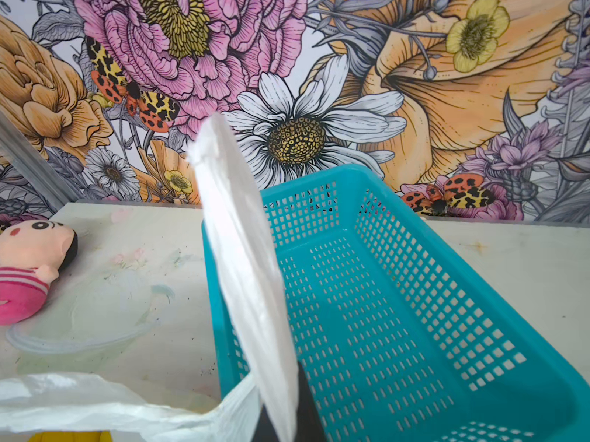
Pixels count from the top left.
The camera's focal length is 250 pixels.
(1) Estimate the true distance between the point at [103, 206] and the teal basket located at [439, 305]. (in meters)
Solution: 0.685 m.
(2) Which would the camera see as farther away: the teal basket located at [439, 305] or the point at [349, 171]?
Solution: The point at [349, 171].
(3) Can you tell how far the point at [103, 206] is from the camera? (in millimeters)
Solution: 566 mm.
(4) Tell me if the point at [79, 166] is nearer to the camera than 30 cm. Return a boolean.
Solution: False
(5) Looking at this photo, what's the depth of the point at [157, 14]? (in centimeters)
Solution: 34.5 cm.
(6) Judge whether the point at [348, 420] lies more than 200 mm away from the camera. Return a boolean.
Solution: True
